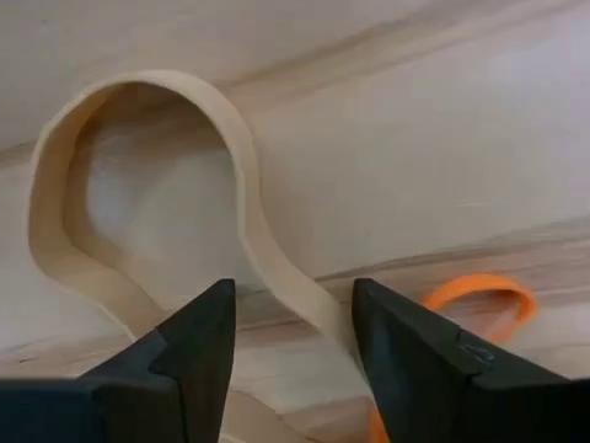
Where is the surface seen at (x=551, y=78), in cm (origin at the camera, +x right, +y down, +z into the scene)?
(5.5, -3.1, 9.0)

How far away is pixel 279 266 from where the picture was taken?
3.99 inches

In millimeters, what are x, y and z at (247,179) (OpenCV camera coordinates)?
(-11, -9, 89)

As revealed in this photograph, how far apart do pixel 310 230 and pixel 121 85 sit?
0.184 ft

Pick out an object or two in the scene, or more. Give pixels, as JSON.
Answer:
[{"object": "tan rubber band", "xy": [145, 185]}]

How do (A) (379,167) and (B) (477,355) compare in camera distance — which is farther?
(A) (379,167)

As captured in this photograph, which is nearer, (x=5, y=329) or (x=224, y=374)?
(x=224, y=374)

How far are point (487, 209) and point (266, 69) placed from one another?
0.207 ft

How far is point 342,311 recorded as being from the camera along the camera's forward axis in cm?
11.1

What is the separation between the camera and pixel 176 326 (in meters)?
0.073

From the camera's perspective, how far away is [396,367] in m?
0.081

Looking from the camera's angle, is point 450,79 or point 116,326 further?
point 116,326

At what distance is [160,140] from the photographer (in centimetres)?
9.0

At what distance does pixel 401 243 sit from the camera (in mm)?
105

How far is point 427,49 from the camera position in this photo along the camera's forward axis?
0.285 feet

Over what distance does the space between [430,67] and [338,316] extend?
0.064 m

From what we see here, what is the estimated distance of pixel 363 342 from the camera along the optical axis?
99 millimetres

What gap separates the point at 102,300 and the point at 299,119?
2.64 inches
